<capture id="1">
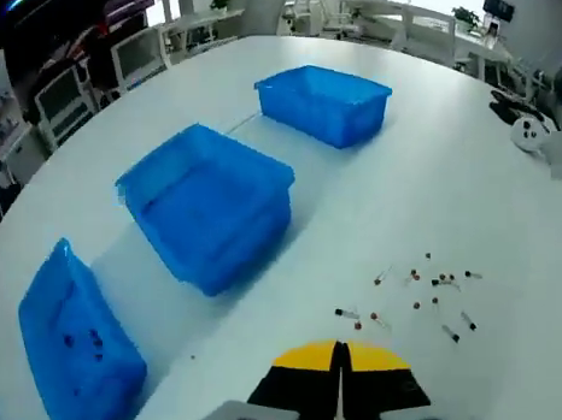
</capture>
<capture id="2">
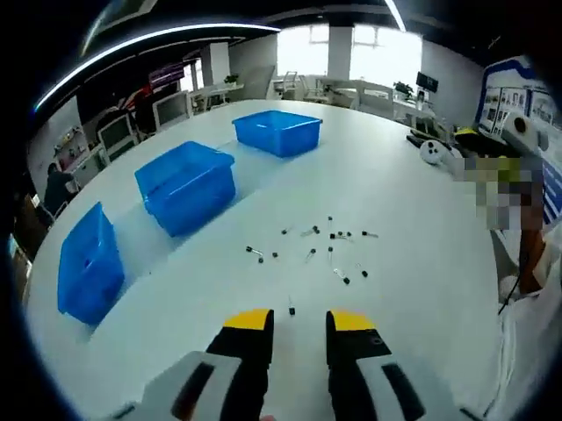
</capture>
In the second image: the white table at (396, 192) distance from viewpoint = 25.4 cm.
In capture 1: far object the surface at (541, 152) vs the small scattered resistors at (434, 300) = The surface at (541, 152).
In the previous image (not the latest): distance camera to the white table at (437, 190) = 24.6 cm.
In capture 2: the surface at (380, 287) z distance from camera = 15.4 cm.
